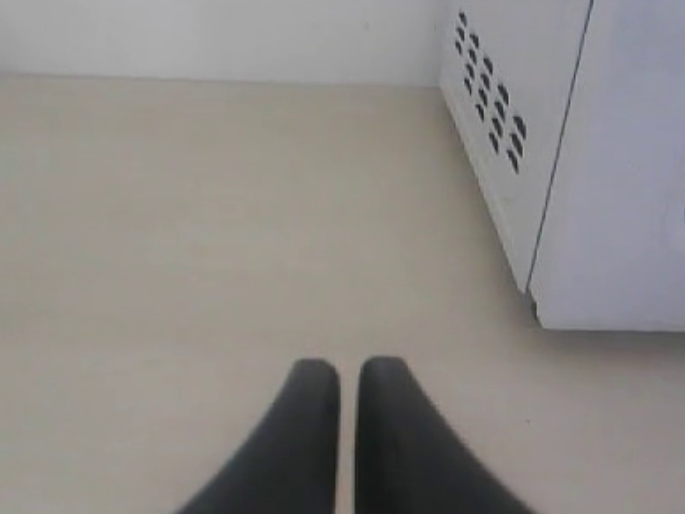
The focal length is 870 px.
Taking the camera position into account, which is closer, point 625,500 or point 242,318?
point 625,500

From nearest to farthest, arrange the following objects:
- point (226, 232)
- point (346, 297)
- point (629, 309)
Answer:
1. point (629, 309)
2. point (346, 297)
3. point (226, 232)

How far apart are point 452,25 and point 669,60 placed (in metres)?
0.285

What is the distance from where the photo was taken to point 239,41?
24.63 inches

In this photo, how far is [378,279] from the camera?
45.3 cm

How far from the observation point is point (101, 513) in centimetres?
32.4

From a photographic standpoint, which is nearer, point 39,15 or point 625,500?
point 625,500

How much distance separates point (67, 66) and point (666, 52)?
44.0 centimetres

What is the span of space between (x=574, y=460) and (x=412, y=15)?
378mm

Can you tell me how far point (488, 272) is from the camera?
1.517ft

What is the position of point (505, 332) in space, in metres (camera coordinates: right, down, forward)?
(0.079, 0.037, 0.420)

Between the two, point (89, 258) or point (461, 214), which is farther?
point (461, 214)

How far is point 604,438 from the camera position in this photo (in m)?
0.364

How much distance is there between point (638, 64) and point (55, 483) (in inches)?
10.74

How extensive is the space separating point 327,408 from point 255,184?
0.439 meters

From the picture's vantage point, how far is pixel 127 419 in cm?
36.4

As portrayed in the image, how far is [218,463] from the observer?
344 millimetres

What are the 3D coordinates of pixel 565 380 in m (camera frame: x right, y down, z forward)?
(0.101, 0.056, 0.394)

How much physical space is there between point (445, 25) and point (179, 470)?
41.3cm

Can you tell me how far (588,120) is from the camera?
1.137 ft

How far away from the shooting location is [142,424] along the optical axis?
361mm

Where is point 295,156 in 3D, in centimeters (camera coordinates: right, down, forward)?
(-3.1, -6.6, 56.6)

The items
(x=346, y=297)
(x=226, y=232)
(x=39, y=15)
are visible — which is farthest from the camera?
(x=39, y=15)
